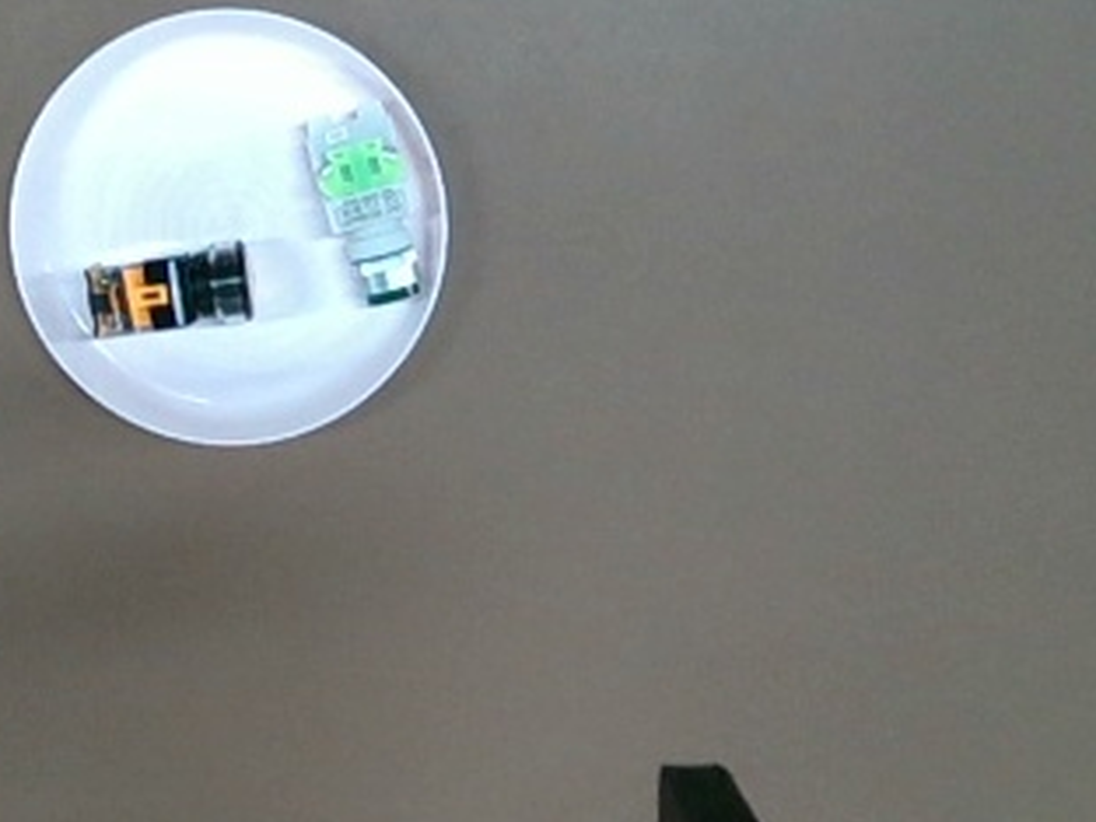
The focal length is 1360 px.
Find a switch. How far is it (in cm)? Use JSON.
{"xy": [166, 299], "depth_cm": 58.5}
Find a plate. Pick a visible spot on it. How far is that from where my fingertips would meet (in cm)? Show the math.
Where the fingertips would meet: at (258, 795), depth ≈ 16.4 cm
Plate: at (236, 124), depth ≈ 58.0 cm
Ahead = object depth − fingertip depth = 58.0 − 16.4 = 41.6 cm
Right of the fingertips ≈ -3.7 cm
Down from the fingertips ≈ -13.6 cm
Distance = √(ahead² + right² + down²) = √(41.6² + (-3.7)² + (-13.6)²) = 43.9 cm
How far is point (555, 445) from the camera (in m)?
0.598
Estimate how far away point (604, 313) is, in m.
0.592
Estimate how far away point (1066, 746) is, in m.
0.614
